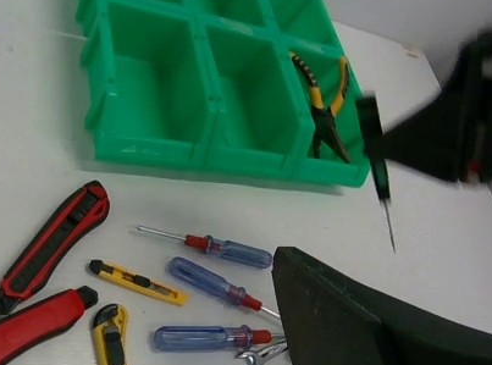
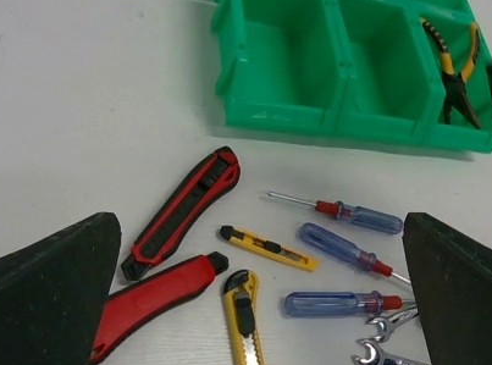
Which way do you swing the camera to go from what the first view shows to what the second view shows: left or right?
left

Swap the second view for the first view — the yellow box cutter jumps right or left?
left

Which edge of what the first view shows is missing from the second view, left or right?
right

